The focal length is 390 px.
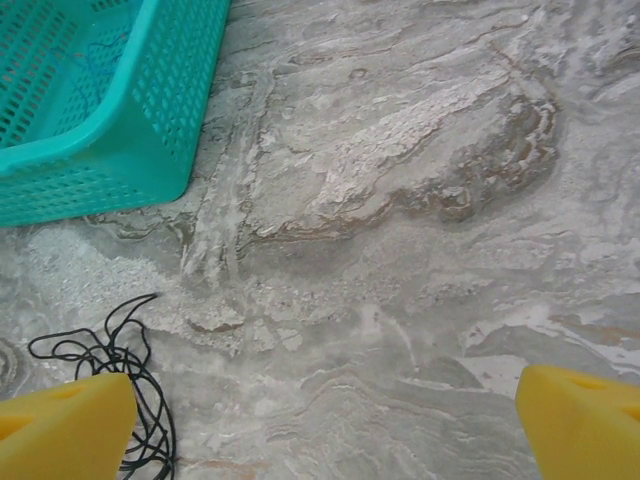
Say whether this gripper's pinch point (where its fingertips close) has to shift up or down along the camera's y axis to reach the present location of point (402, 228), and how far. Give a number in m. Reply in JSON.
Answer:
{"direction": "up", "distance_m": 0.042}

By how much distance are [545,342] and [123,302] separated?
0.258 metres

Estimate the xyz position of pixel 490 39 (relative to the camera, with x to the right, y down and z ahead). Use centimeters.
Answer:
(12.1, -14.4, 27.8)

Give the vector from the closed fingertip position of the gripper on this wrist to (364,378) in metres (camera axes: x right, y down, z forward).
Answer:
(0.021, 0.035, 0.107)

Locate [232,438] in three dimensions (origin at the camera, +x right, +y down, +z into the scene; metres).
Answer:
(-0.047, 0.105, 0.206)

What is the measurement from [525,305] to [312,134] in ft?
0.593

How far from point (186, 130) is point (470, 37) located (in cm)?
22.1

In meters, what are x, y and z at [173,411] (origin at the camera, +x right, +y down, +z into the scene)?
(-0.085, 0.098, 0.223)

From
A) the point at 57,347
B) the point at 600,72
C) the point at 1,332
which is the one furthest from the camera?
the point at 1,332

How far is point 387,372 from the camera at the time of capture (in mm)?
198

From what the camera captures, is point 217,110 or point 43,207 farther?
point 217,110

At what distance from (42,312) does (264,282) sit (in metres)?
0.181

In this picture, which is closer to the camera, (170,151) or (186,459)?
(186,459)

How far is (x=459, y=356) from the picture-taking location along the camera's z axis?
19.1cm

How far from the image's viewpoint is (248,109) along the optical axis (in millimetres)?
322

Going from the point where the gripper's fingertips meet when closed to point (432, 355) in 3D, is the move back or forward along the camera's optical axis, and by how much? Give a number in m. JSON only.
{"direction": "forward", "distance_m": 0.102}

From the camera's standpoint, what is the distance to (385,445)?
18.3 cm

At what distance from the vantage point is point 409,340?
0.202m

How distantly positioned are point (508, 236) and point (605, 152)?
0.242 ft

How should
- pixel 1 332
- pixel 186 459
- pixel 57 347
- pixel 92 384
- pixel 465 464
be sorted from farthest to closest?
pixel 1 332, pixel 57 347, pixel 186 459, pixel 465 464, pixel 92 384

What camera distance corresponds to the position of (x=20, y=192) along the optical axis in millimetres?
259

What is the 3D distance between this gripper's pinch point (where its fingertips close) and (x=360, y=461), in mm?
115

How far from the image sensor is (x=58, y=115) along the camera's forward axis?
0.401 metres

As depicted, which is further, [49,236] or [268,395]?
[49,236]

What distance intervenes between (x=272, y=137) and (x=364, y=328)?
0.540ft

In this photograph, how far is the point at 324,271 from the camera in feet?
0.769

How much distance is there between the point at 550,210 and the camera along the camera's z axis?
0.210 m
